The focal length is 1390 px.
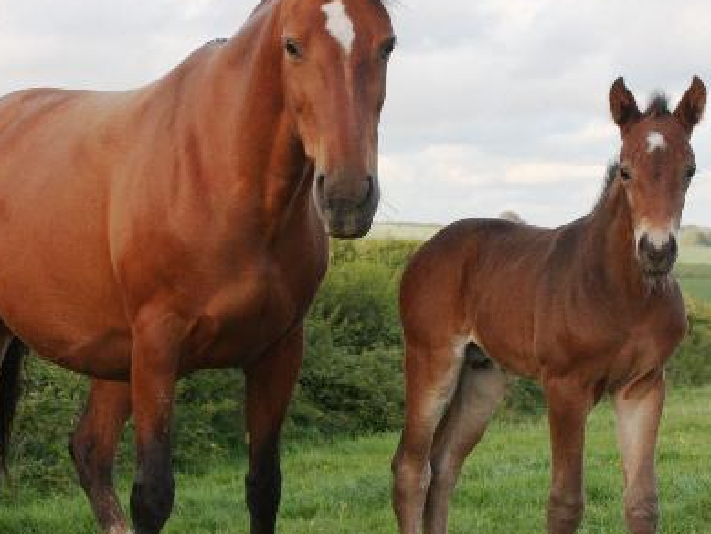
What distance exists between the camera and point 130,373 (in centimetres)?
644

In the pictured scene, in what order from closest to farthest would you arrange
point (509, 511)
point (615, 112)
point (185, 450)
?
point (615, 112) < point (509, 511) < point (185, 450)

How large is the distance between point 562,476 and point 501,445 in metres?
8.27

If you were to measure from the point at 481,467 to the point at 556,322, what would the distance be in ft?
20.2

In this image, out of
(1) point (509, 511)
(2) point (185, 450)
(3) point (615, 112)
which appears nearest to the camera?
(3) point (615, 112)

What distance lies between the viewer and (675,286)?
5.85m

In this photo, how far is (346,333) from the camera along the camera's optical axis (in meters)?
18.4

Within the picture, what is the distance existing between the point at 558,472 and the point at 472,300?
927 millimetres

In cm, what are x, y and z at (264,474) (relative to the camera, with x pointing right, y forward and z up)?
(-42, 637, -96)

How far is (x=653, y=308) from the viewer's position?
564 centimetres

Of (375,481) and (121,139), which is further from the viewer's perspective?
(375,481)

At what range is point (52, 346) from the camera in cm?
664

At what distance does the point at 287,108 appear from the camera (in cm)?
556

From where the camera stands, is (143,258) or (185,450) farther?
(185,450)

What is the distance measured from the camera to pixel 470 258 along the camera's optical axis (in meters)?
6.38

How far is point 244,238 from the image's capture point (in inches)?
226

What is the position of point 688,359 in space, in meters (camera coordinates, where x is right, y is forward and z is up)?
(6.71, 27.74, -1.86)

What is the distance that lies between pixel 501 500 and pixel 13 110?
173 inches

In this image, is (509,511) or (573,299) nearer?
(573,299)

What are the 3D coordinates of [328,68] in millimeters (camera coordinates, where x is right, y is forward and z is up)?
(-101, 5191, 733)

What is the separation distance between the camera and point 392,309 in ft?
63.3

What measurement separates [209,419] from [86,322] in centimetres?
748

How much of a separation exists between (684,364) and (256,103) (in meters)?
23.1
